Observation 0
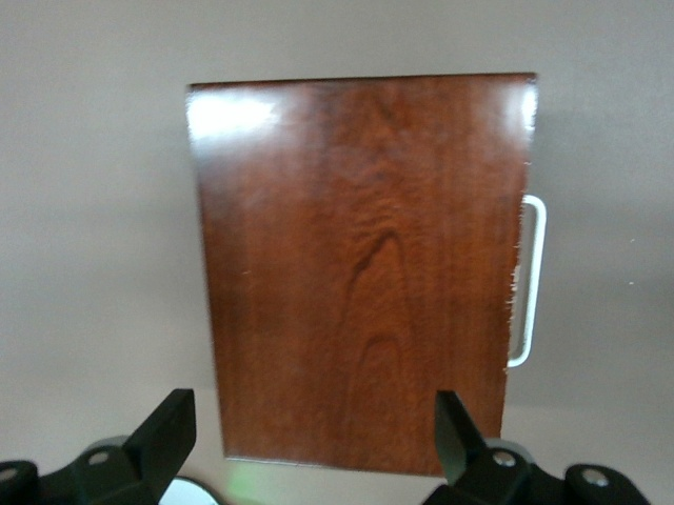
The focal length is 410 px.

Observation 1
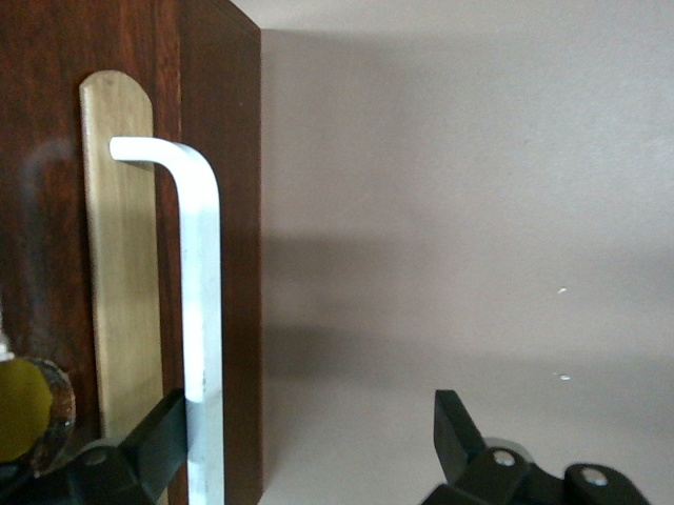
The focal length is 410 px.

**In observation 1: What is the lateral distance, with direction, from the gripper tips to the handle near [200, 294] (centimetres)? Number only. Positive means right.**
-3.5

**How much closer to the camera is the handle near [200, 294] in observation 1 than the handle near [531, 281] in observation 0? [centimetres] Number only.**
39.8

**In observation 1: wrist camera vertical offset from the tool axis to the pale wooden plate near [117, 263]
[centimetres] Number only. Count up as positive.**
6.2

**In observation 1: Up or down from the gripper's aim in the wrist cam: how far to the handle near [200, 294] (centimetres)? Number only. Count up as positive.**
5.3

